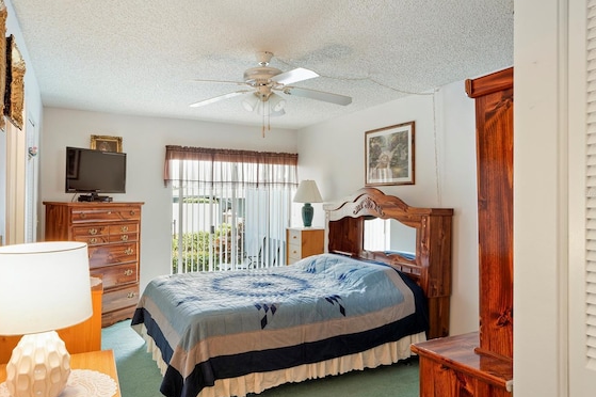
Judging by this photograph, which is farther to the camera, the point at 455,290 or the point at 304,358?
the point at 455,290

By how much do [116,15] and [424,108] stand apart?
9.37 feet

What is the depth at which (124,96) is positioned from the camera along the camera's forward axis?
4.07 meters

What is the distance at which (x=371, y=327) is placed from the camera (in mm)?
3154

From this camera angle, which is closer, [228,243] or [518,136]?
[518,136]

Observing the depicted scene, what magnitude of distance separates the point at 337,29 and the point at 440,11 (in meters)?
0.59

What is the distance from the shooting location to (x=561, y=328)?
1.13m

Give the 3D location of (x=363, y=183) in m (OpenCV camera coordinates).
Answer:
(0.77, -0.19, 4.81)

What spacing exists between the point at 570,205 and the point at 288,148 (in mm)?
5184

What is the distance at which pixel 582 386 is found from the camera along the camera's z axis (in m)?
1.08

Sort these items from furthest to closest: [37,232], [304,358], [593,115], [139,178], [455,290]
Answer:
[139,178]
[37,232]
[455,290]
[304,358]
[593,115]

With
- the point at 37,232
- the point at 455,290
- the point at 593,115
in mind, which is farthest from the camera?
the point at 37,232

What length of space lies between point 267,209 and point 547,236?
4.88 meters

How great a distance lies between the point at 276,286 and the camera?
138 inches

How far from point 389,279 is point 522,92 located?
2510 millimetres

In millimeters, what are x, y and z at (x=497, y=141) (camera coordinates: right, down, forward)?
(751, -216, 1545)

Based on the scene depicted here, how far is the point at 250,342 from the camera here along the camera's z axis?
104 inches

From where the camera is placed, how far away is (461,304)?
3598mm

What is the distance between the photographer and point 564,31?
1106 millimetres

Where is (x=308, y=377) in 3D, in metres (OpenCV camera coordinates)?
(0.07, 1.25, 2.82)

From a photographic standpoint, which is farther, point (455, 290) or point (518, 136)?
point (455, 290)

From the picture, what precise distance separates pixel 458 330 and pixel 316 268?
1405mm

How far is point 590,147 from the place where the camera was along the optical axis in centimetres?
106
